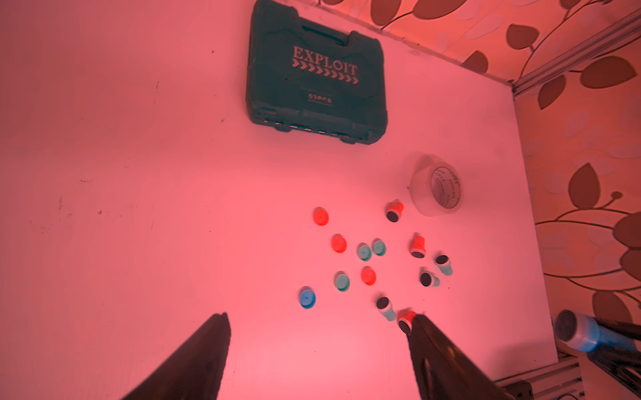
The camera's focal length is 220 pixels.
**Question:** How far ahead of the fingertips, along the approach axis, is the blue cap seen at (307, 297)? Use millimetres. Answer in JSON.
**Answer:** {"answer_mm": 186}

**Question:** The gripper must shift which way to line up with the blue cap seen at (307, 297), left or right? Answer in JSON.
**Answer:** {"answer": "left"}

